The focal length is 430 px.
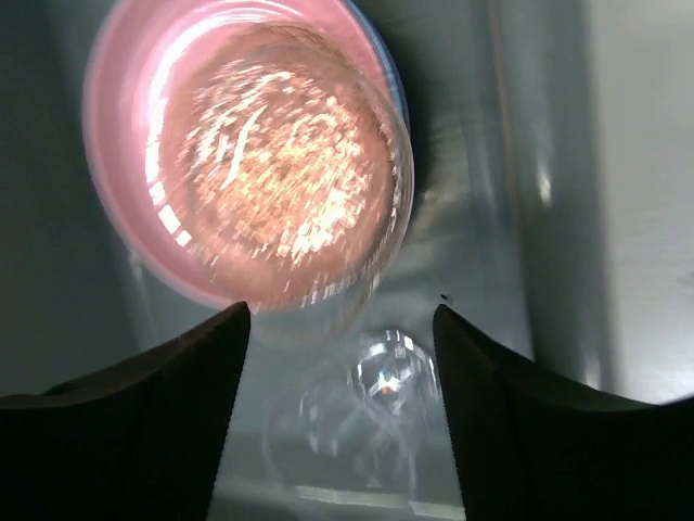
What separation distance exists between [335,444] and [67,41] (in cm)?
36.1

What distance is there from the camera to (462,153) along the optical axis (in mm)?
230

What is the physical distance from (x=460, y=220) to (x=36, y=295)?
11.56 inches

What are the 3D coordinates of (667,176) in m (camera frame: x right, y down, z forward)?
(0.149, -0.039, 0.201)

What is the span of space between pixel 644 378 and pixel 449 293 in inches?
4.40

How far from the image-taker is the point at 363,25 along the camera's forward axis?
0.196 meters

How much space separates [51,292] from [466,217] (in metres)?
0.294

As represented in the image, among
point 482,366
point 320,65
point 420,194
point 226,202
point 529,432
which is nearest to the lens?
point 529,432

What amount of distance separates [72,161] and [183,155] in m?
0.126

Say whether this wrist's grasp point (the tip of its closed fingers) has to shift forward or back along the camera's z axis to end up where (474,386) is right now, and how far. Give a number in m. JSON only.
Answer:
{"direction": "back", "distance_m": 0.050}

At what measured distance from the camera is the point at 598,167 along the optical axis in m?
0.211

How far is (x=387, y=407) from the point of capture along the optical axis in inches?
11.28

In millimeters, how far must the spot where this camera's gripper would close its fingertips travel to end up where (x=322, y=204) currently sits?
105

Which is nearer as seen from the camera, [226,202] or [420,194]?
[420,194]

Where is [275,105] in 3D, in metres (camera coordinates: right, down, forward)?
(-0.045, -0.085, 0.237)

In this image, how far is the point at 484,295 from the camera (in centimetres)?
24.4

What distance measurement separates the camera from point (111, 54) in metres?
0.246

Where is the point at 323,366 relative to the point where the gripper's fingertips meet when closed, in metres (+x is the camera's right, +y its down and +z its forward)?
(-0.017, 0.058, 0.151)

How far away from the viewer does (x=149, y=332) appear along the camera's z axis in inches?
14.07

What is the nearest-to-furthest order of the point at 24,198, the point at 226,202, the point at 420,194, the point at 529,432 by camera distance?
1. the point at 529,432
2. the point at 420,194
3. the point at 226,202
4. the point at 24,198

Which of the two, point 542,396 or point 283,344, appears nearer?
point 542,396

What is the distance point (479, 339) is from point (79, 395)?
0.087 m

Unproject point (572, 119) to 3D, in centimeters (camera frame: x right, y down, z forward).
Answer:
(10.8, -6.9, 21.1)

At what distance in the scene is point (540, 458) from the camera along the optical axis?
6.3cm

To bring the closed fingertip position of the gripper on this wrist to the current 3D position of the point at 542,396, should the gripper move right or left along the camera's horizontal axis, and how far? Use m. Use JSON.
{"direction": "right", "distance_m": 0.037}

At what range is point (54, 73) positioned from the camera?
0.316 m
